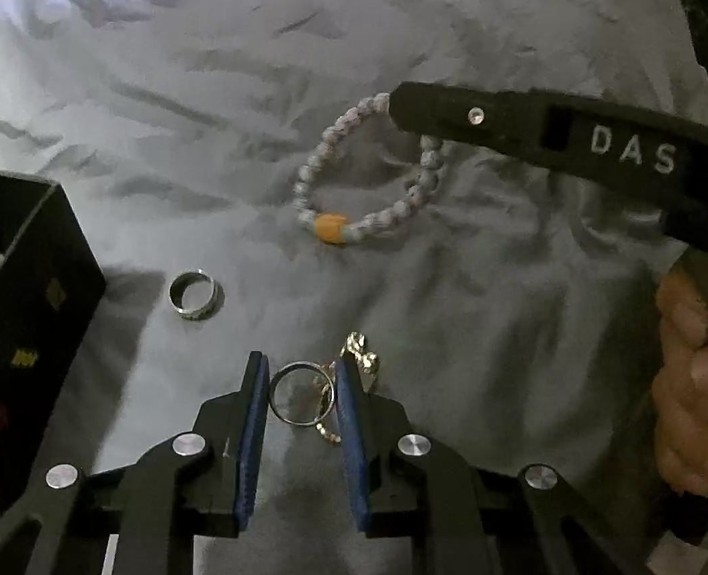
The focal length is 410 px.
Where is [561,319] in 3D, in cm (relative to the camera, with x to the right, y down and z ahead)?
(8.9, 1.4, 16.1)

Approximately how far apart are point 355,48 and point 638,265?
212mm

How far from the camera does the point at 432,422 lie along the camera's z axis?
139mm

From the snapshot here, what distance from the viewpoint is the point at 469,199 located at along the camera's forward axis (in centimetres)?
19.5

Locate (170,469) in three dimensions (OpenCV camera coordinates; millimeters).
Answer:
(-34, 36, 68)

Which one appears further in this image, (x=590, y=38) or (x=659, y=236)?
(x=590, y=38)

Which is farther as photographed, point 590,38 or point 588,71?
point 590,38

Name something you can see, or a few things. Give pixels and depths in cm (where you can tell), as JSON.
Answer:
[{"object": "duvet", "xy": [172, 91], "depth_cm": 20.5}, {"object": "black jewelry box", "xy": [38, 293], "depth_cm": 11.2}, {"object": "silver band ring", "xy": [195, 294]}, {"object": "grey beaded bracelet", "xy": [375, 185]}, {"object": "silver key ring", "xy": [300, 394]}, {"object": "gold chain", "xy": [362, 352]}]

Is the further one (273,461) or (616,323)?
(616,323)

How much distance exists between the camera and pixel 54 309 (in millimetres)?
124

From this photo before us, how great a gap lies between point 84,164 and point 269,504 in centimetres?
18.3

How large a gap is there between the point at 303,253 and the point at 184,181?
72 millimetres

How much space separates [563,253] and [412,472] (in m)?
0.145

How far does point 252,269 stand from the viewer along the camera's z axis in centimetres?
16.7

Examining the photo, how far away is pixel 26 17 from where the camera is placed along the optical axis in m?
0.200

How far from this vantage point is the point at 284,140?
0.658 ft

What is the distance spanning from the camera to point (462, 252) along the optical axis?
0.177 m

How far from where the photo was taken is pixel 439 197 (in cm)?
19.3
